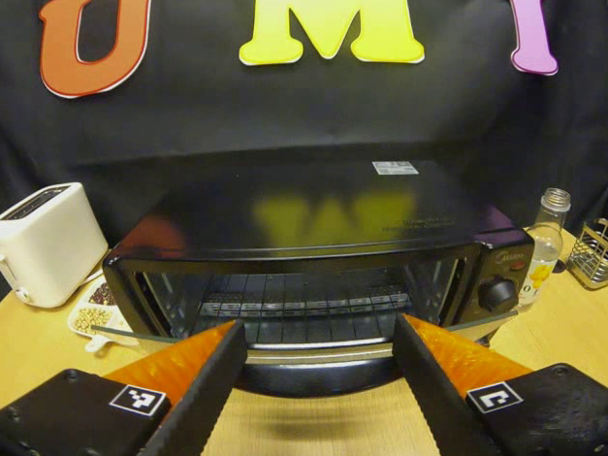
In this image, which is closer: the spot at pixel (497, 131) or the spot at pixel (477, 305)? the spot at pixel (477, 305)
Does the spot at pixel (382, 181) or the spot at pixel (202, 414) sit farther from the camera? the spot at pixel (382, 181)
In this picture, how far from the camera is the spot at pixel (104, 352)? around 12.2 inches
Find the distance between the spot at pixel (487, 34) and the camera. around 16.3 inches
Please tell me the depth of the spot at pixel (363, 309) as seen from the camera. around 13.0 inches
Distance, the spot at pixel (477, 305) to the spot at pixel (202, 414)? around 8.3 inches
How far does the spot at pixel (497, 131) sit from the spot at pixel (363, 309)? around 19.3 inches
